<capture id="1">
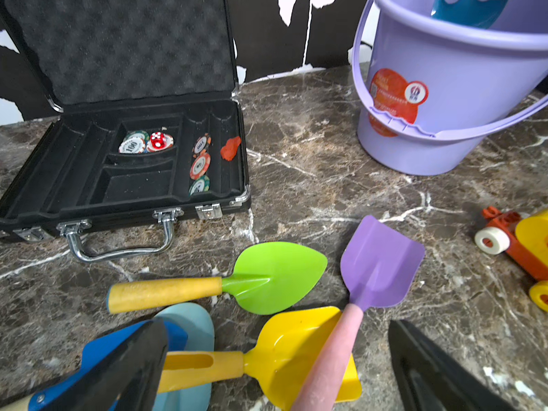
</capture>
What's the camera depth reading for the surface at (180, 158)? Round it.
0.34 m
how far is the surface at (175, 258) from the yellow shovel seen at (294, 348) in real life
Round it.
0.16 m
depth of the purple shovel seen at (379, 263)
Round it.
0.26 m
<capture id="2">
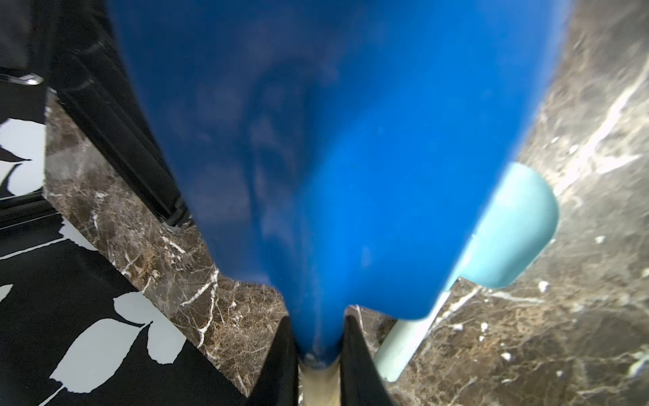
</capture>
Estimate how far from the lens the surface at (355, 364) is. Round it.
0.07 m
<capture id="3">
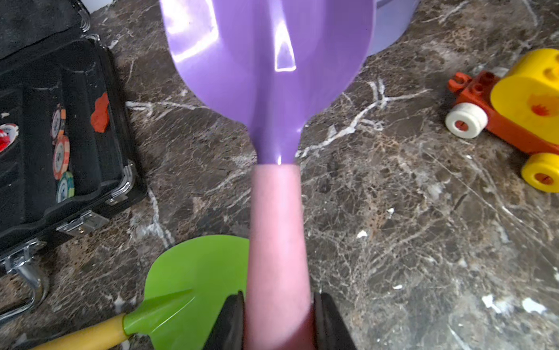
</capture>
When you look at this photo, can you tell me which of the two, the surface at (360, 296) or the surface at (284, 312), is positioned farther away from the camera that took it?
the surface at (360, 296)
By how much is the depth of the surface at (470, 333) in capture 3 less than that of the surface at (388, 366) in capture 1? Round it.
0.03 m
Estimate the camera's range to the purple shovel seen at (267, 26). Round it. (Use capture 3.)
0.09 m
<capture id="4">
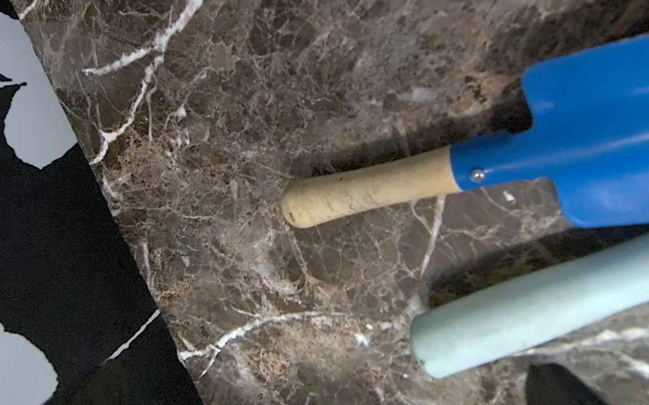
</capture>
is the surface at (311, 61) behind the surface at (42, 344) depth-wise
no
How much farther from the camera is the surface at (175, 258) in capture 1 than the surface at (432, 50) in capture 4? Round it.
0.11 m
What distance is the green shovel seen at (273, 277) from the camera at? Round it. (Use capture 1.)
0.26 m
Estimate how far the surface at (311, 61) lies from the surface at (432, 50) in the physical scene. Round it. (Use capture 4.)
0.06 m
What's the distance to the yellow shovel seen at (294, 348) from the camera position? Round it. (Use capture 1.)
0.22 m
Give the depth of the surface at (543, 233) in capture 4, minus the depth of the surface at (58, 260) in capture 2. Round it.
-0.20 m
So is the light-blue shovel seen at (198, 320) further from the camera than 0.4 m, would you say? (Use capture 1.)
no
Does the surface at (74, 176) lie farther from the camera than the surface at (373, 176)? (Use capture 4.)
yes
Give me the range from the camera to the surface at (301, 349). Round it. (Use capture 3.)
0.07 m
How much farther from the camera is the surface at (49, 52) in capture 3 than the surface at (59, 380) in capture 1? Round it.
0.08 m
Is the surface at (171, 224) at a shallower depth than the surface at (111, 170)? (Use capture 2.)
yes
